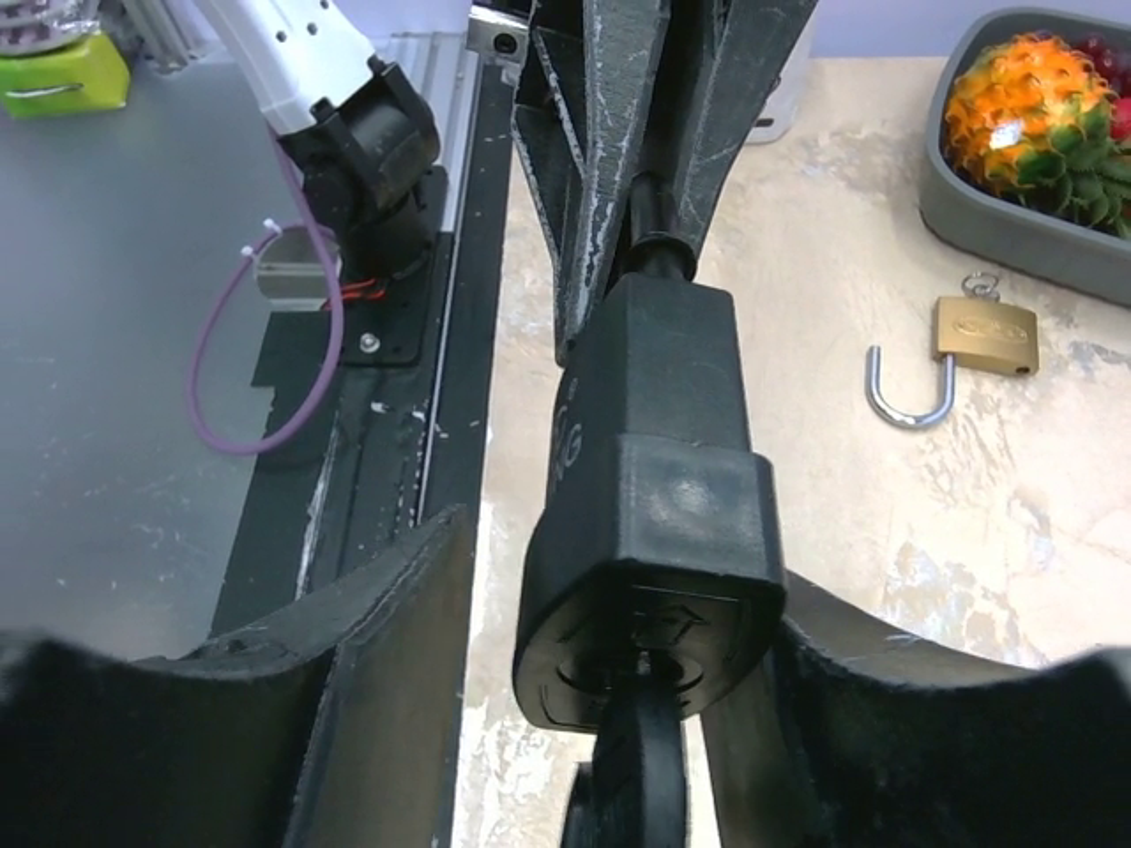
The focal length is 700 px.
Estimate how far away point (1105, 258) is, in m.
0.462
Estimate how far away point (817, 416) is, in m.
0.465
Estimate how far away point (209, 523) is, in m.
0.433
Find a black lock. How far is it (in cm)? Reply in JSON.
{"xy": [654, 555], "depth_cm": 7.1}
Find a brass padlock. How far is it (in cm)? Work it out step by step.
Location: (986, 334)
Edge pixels: (935, 336), (1036, 336)
Span in the image = 1036 − 935 = 101 px
True span ≈ 6.8 cm
Depth = focal length × true span ÷ span in the image = 700 × 6.8 ÷ 101 = 47.1 cm
